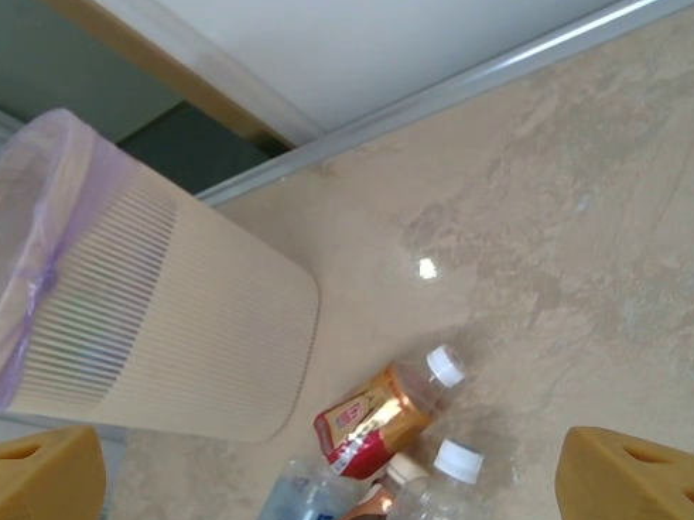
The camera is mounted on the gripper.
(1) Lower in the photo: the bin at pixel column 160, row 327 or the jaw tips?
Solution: The jaw tips.
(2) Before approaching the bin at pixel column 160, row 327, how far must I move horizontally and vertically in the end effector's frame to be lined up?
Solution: Left: 13.8 cm; down: 18.3 cm.
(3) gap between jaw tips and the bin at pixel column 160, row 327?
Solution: Approx. 38.1 cm.
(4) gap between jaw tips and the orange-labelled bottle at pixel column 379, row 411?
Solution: Approx. 34.8 cm.
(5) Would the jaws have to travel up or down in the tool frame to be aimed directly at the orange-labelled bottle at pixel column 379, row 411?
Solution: Down.
